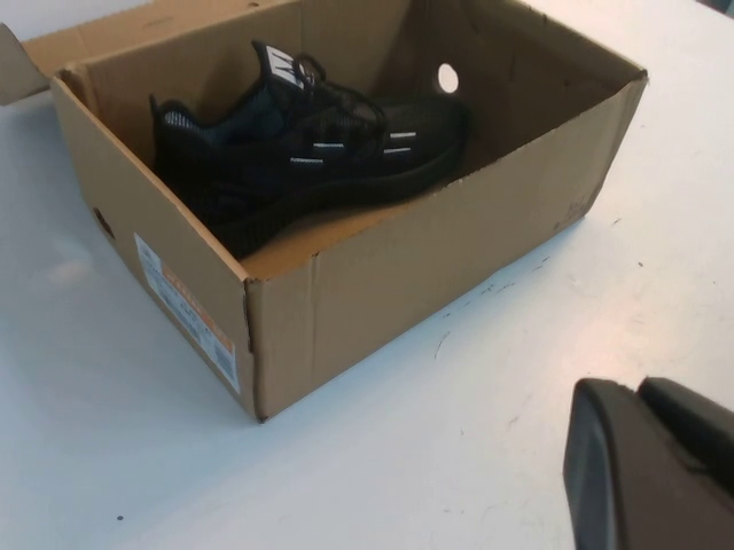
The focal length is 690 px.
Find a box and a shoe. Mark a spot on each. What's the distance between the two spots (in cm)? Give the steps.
Box: at (279, 320), depth ≈ 34.6 cm
Shoe: at (304, 146), depth ≈ 47.3 cm
Offset in the image plane ≈ 11.3 cm
Depth offset = 47.3 - 34.6 = 12.7 cm
Distance = √(offset in the image plane² + depth offset²) = √(11.3² + 12.7²) = 17.0 cm
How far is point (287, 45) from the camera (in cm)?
51.3
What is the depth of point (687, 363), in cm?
46.4
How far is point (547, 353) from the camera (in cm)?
46.1
